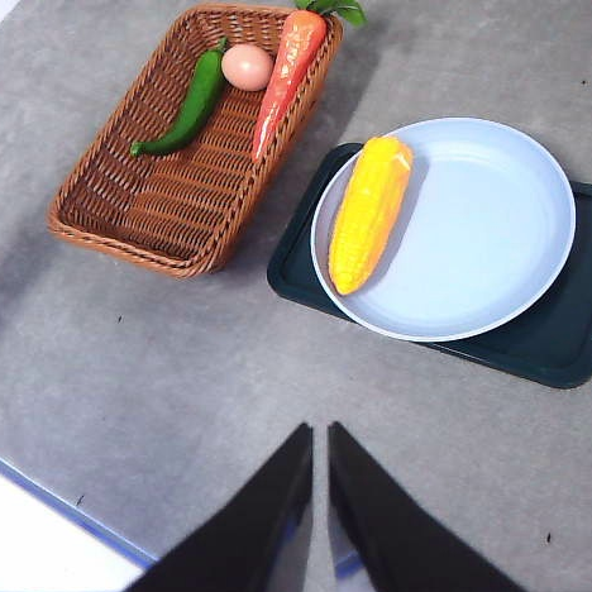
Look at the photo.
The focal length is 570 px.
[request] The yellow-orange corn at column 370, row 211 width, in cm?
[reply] 4.4cm
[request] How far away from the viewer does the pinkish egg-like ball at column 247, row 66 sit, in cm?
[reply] 55.4cm
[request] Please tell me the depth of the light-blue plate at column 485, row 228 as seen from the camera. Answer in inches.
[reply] 17.6in
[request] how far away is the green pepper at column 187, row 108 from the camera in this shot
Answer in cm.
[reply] 56.2cm
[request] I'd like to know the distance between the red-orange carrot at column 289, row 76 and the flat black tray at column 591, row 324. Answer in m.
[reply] 0.322m
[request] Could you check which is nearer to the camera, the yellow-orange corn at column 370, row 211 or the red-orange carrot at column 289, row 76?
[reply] The yellow-orange corn
